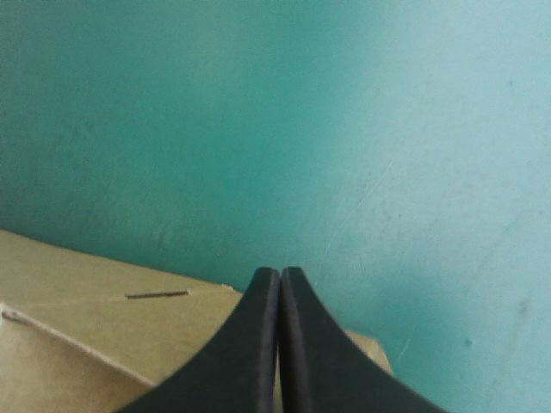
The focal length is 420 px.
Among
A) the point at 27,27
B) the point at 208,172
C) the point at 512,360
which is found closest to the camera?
the point at 512,360

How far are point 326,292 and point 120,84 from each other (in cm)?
24.7

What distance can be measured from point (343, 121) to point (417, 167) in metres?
0.060

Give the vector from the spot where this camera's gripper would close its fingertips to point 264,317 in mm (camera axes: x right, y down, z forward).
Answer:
(-3, -4, -32)

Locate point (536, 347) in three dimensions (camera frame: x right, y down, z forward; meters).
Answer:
(0.152, 0.093, 0.248)

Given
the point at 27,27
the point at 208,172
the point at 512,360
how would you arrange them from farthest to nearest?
the point at 27,27
the point at 208,172
the point at 512,360

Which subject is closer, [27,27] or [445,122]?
[445,122]

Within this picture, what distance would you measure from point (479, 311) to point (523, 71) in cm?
15.6

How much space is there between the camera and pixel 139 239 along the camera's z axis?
336mm

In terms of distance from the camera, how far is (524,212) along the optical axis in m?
0.263

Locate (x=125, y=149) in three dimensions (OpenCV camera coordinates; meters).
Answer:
(-0.124, -0.031, 0.356)

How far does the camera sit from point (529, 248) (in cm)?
25.9

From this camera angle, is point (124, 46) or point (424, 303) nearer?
point (424, 303)

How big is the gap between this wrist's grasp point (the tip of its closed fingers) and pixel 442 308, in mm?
182

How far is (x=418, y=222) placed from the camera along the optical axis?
0.280 metres

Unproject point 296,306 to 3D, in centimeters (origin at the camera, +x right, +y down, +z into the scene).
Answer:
(0.5, 2.7, 9.5)

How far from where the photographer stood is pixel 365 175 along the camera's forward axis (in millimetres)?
295

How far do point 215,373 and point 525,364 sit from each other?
0.809 ft

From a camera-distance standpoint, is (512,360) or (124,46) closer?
(512,360)

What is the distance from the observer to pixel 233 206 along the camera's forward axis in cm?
31.9

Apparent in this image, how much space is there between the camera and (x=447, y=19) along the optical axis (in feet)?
0.980

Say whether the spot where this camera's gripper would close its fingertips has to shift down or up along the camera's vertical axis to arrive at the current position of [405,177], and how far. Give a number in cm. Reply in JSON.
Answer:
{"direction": "up", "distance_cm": 3.8}

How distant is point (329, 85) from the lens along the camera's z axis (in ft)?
1.033

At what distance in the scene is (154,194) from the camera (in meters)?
0.340

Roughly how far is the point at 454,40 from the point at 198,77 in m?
0.194

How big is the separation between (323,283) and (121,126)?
0.212 meters

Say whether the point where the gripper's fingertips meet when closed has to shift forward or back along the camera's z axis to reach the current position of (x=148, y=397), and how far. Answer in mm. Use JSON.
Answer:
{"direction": "back", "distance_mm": 61}
